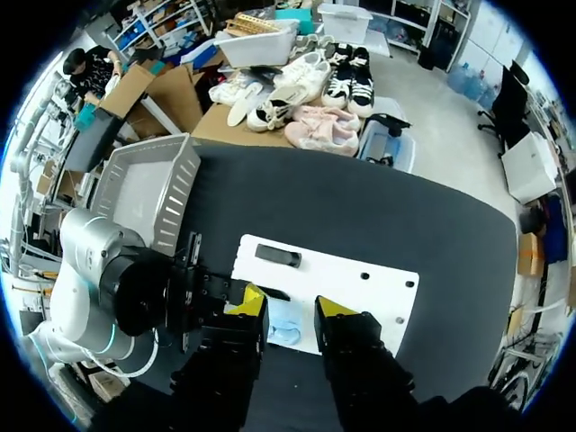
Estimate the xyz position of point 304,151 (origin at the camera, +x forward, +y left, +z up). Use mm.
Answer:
(333, -23, 138)

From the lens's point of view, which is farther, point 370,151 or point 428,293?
point 370,151

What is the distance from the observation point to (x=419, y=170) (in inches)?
41.67

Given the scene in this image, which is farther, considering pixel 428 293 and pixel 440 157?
pixel 440 157

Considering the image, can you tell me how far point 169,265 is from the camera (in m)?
0.155

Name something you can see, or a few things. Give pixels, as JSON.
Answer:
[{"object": "earbud case", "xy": [286, 331]}]

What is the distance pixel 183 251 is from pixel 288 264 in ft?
0.683

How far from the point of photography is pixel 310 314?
261 millimetres

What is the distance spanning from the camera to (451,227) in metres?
0.267

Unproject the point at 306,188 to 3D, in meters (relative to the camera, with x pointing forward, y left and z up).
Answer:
(0.315, -0.024, 0.063)

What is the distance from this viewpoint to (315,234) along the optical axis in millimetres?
297

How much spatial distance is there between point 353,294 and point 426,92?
2.231 m

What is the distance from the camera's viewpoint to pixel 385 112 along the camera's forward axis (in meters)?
1.146

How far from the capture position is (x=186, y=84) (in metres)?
0.883

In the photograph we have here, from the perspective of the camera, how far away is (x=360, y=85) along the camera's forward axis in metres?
0.552

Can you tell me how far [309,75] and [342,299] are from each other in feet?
2.617

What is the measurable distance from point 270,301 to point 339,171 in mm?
246
